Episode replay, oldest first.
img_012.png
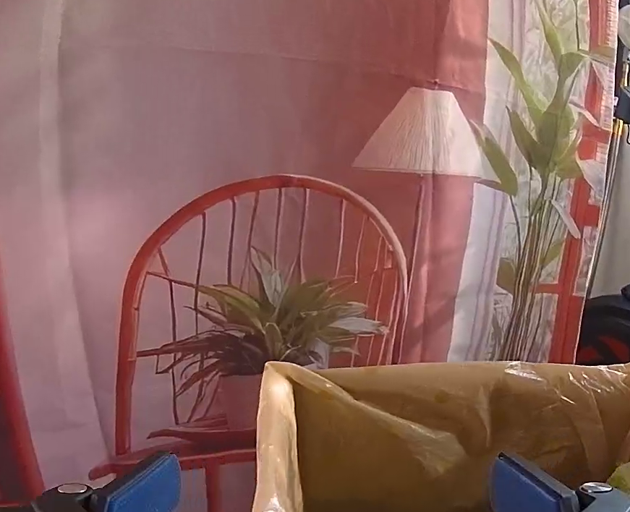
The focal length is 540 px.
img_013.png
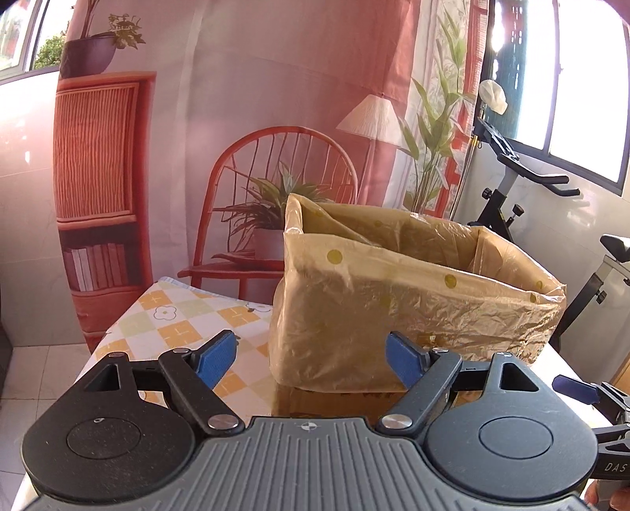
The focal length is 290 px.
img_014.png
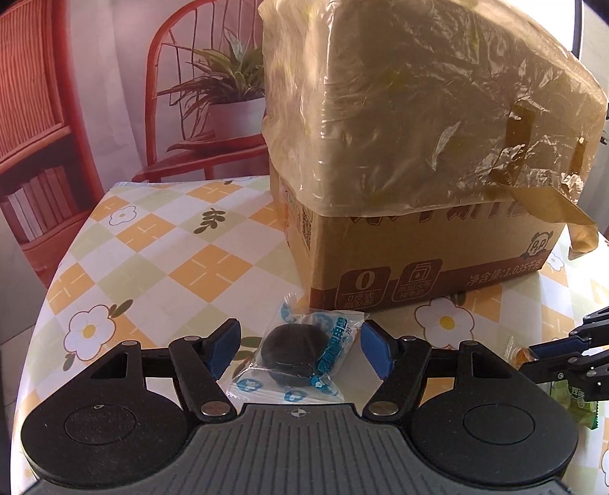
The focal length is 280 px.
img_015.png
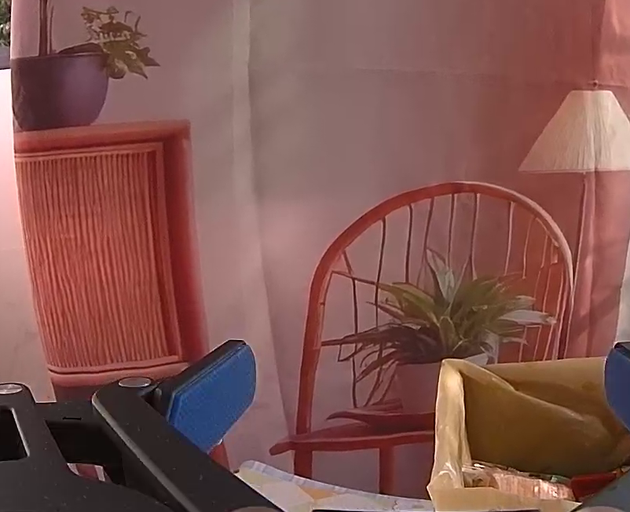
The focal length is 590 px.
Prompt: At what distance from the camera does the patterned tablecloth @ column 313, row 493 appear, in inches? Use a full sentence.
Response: The photo places the patterned tablecloth @ column 313, row 493 at a depth of 25.5 inches.

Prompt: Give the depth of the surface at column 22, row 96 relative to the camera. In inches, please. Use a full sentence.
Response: The camera's distance to the surface at column 22, row 96 comes out to 23.1 inches.

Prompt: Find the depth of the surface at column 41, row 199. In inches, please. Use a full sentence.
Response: The surface at column 41, row 199 is at a depth of 24.4 inches.

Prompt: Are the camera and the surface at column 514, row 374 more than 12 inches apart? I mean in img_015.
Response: Yes

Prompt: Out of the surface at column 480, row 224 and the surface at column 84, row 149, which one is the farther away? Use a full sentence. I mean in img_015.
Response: Of the surface at column 480, row 224 and the surface at column 84, row 149, the camera is farther from the surface at column 480, row 224.

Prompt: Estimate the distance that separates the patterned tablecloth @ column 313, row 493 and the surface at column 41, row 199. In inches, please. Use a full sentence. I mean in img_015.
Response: Measured point to point, the patterned tablecloth @ column 313, row 493 and the surface at column 41, row 199 are 17.8 inches apart.

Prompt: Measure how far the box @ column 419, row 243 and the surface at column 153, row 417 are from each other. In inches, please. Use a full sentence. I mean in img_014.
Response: The distance from the box @ column 419, row 243 to the surface at column 153, row 417 is 6.7 inches.

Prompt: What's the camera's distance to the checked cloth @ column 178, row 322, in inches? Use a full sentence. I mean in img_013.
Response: The checked cloth @ column 178, row 322 has a depth from the camera of 17.2 inches.

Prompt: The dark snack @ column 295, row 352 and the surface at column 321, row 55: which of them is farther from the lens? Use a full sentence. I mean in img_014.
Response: Of the dark snack @ column 295, row 352 and the surface at column 321, row 55, the camera is farther from the dark snack @ column 295, row 352.

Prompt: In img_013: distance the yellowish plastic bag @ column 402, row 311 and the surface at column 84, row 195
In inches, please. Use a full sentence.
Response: The straight-line distance between the yellowish plastic bag @ column 402, row 311 and the surface at column 84, row 195 is 23.0 inches.

